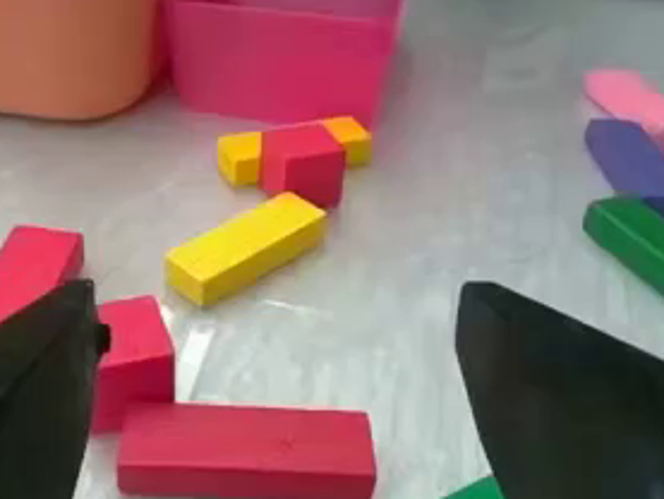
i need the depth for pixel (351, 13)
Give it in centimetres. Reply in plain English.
56.6 cm from the camera.

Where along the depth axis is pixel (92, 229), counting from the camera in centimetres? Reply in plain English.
Depth: 33.8 cm.

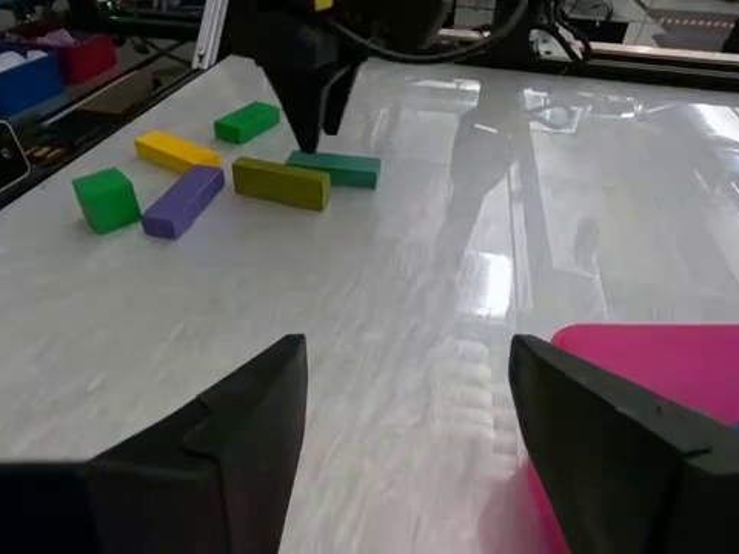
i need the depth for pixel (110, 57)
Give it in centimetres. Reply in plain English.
313.3 cm from the camera.

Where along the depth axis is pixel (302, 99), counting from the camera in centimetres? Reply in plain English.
Depth: 35.0 cm.

